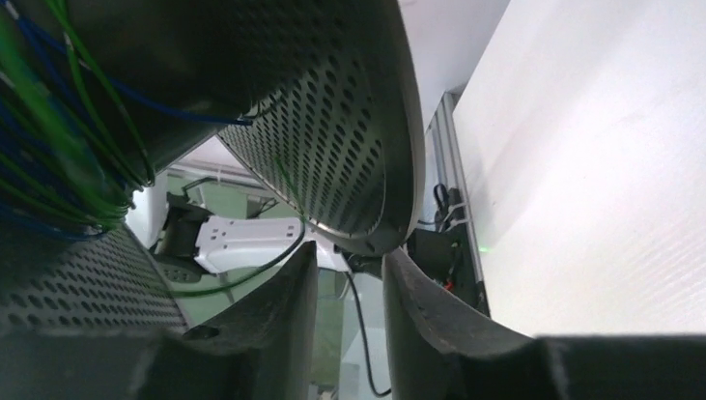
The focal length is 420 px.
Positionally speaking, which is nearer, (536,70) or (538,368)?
(538,368)

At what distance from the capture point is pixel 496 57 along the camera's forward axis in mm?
541

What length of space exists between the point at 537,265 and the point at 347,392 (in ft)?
1.867

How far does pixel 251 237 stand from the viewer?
0.513 m

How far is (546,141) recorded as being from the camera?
1.300 feet

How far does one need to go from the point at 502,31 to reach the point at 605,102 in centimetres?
25.8

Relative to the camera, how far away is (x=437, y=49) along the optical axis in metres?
0.656

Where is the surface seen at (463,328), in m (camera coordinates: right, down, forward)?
(0.020, 0.023, 0.075)

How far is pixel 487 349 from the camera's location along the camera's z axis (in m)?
0.062

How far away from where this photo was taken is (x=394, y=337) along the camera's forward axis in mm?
117

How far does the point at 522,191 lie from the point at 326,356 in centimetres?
68.5

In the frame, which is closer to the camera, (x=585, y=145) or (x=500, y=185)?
(x=585, y=145)

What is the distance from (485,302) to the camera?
444mm

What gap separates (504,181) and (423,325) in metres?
0.414

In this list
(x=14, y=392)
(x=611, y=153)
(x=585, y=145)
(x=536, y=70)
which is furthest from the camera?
(x=536, y=70)

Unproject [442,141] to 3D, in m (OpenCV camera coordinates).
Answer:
(0.143, -0.093, 0.665)

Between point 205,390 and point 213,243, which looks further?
point 213,243

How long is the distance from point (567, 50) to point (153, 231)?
489 millimetres

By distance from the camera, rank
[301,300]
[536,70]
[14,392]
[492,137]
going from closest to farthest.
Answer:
[14,392], [301,300], [536,70], [492,137]

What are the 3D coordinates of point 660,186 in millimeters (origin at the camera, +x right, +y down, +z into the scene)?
(194, -8, 260)

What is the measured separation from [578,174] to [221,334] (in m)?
0.344

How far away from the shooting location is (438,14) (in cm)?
61.4

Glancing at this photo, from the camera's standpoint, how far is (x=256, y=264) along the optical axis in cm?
52.7
